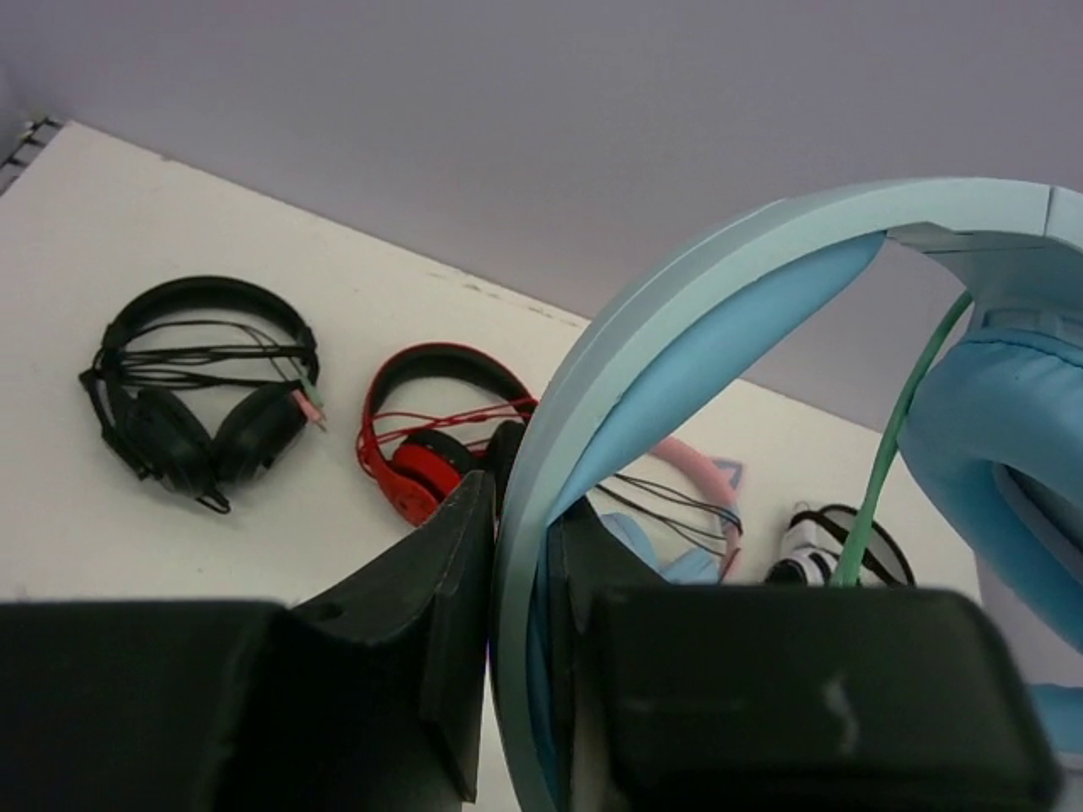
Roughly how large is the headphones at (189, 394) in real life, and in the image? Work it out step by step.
Actual size ≈ 18.9 cm
Endpoints: (126, 462), (280, 299)
Size in pixels = sqrt((280 - 126)^2 + (462 - 299)^2) = 224 px
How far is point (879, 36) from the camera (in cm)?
44.9
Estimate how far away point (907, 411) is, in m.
0.175
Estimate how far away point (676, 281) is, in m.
0.111
